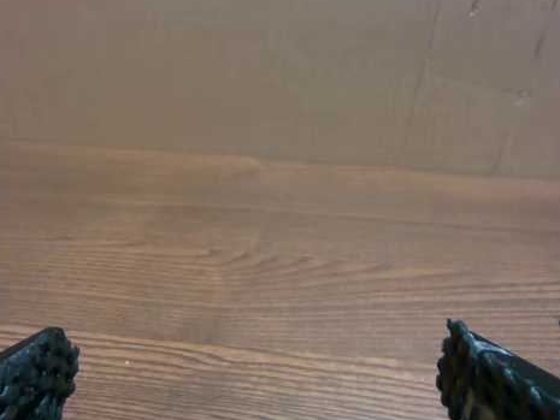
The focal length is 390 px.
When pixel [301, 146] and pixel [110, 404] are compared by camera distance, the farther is pixel [301, 146].
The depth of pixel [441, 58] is 547 millimeters.
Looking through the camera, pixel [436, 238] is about 453 millimeters away.
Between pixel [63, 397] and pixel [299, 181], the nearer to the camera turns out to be pixel [63, 397].
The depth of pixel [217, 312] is 330 millimeters.
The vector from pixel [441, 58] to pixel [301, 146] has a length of 229 millimeters.
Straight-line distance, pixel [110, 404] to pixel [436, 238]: 365 millimeters.
